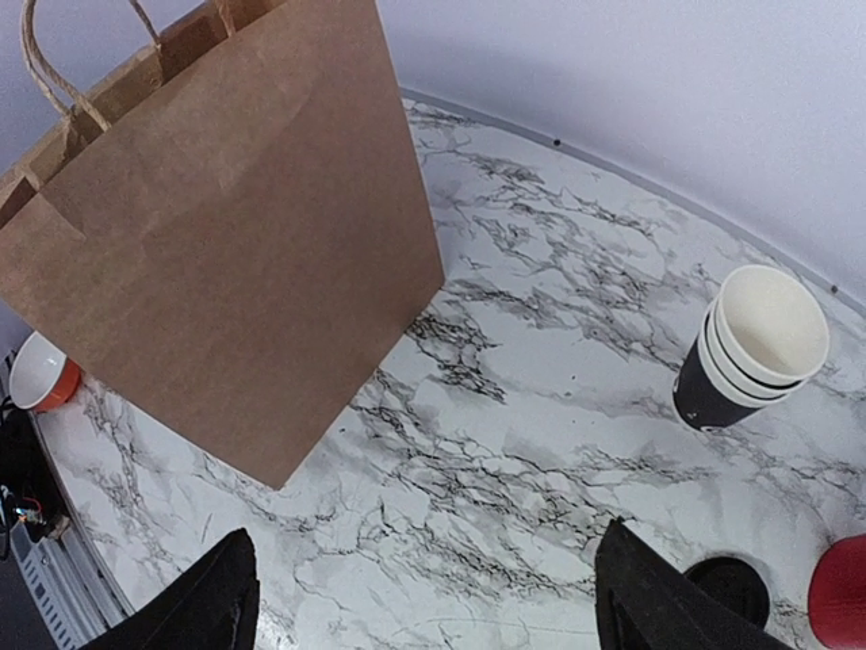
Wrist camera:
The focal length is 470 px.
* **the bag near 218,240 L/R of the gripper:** left
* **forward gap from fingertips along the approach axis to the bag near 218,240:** 0.166 m
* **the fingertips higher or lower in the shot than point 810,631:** higher
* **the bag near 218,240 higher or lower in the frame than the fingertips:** higher
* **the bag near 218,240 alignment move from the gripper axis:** 0.109 m to the left, 0.025 m up
